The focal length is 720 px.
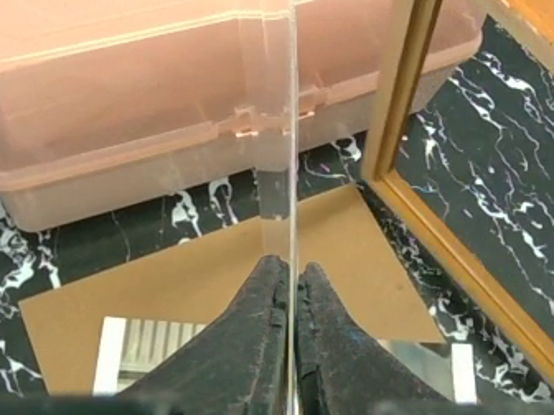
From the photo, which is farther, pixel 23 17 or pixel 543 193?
pixel 543 193

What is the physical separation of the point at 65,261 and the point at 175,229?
0.092 m

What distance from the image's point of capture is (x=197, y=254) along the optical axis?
0.596 meters

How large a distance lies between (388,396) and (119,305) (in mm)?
507

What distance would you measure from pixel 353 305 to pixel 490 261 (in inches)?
5.59

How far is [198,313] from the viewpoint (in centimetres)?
57.1

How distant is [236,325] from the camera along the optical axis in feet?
0.350

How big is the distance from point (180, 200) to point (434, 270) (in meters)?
0.231

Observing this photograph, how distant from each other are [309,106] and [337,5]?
8.9 cm

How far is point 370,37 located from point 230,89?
4.50 inches

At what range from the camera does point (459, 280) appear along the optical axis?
0.607 m

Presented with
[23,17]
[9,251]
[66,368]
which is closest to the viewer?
[23,17]

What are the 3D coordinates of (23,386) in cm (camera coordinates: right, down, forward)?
(-18.4, 13.0, 52.9)

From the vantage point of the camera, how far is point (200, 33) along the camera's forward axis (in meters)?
0.455

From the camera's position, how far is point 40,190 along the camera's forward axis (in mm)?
508

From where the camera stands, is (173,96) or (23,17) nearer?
(23,17)

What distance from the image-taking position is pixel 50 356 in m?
0.539

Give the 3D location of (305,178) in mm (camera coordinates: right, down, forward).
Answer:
(27, -27, 653)

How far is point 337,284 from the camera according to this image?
603 mm

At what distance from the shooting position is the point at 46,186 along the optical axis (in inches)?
19.93

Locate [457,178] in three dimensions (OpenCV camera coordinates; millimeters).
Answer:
(174, -28, 680)

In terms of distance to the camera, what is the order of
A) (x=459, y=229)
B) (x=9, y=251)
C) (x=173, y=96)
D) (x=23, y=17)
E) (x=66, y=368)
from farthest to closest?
(x=459, y=229), (x=9, y=251), (x=66, y=368), (x=173, y=96), (x=23, y=17)

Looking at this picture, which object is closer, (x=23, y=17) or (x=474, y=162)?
(x=23, y=17)
